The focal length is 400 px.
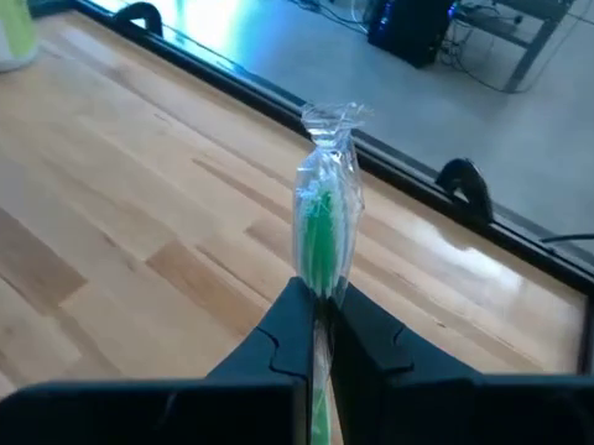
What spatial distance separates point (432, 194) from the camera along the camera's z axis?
1.579 ft

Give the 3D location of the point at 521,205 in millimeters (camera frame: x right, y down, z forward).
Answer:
(1105, -82, 1994)

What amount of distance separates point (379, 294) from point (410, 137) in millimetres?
1954

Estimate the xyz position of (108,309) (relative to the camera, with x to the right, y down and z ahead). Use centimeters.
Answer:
(-15.7, 7.3, 32.7)

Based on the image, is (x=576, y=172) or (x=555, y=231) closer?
(x=555, y=231)

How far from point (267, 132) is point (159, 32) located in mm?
297

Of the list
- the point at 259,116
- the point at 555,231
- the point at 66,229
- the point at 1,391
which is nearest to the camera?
the point at 1,391

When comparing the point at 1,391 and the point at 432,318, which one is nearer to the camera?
the point at 1,391

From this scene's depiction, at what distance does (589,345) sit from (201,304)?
36.4 centimetres

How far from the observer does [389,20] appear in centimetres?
276.1

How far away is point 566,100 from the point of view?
2822 millimetres

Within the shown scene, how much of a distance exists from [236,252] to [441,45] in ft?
9.732

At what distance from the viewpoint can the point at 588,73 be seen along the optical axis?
3198 millimetres

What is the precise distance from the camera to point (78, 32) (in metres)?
0.606

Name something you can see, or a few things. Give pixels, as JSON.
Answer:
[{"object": "green toothbrush", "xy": [321, 241]}]

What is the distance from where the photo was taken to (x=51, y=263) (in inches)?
13.52

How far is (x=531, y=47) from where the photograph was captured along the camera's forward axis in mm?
2709

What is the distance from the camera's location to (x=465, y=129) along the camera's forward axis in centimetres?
236.7
